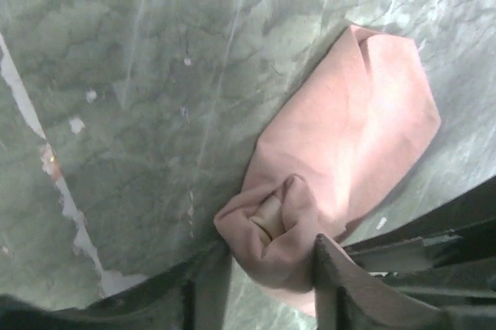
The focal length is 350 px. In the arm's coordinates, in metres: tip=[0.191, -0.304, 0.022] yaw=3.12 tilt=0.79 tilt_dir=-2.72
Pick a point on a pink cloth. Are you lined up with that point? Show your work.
Pink cloth: pixel (346, 138)
Going straight down, the gripper lands at: (250, 223)
Offset right in the picture: about 0.044 m
Offset up in the picture: about 0.033 m
Picture right, in the arm's axes = (cos(yaw), sin(yaw)) = (cos(3.12), sin(3.12)) = (-1.000, 0.022)
Picture up, in the arm's axes = (-sin(yaw), cos(yaw)) = (-0.022, -1.000)
Move = offset right * picture right + offset up * picture up = 0.044 * (-1.000, 0.022) + 0.033 * (-0.022, -1.000) = (-0.045, -0.032) m
Target = tip + move = (0.191, -0.304) + (-0.045, -0.032) = (0.146, -0.336) m
Distance to move = sqrt((-0.045)^2 + (-0.032)^2) = 0.055 m
Lined up (within 0.02 m)? 0.055 >= 0.02, so no
